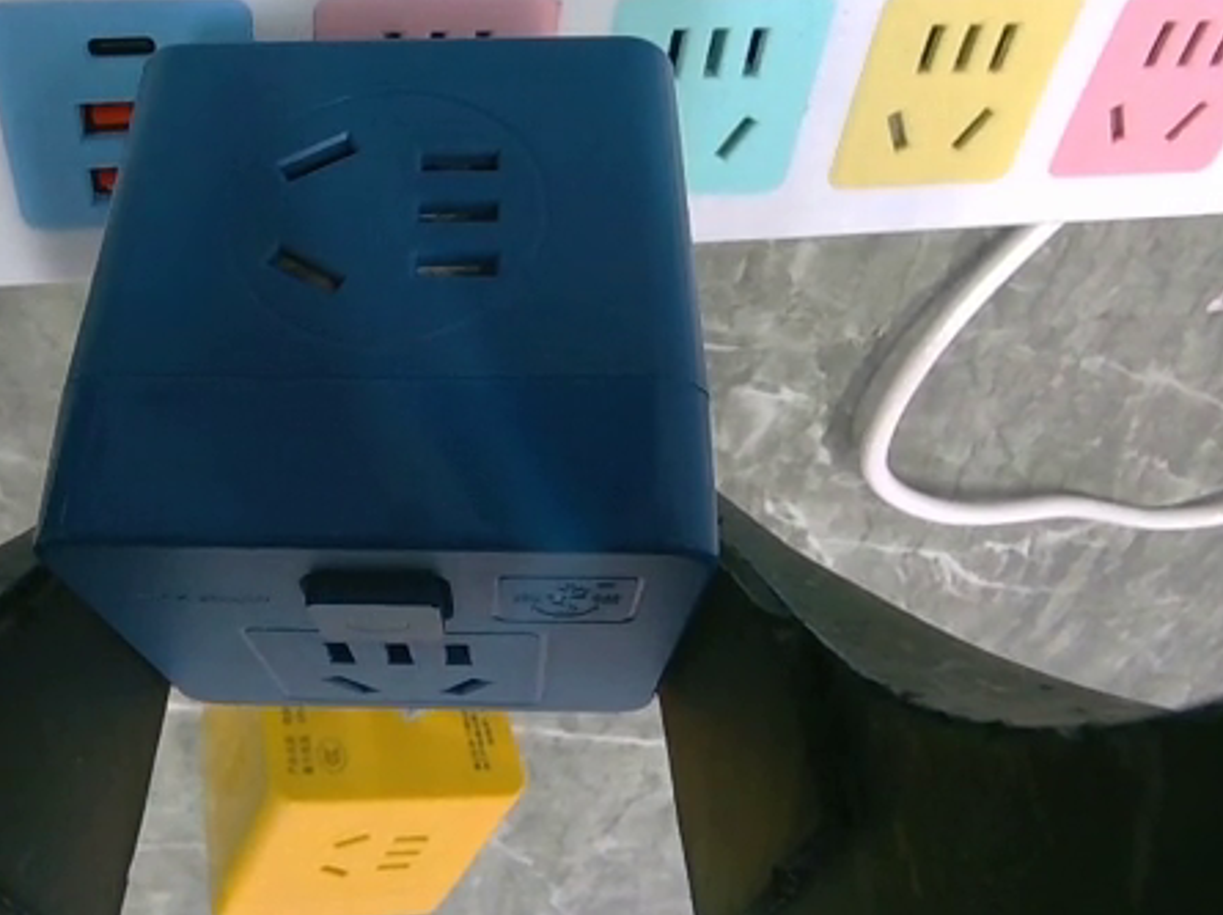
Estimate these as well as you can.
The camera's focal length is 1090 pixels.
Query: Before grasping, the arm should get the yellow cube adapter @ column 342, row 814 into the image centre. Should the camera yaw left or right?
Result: left
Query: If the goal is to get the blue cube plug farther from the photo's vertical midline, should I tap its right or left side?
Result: right
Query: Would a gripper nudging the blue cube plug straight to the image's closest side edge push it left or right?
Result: left
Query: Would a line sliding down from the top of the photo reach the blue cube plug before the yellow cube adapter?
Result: yes
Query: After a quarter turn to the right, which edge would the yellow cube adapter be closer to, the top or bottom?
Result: top
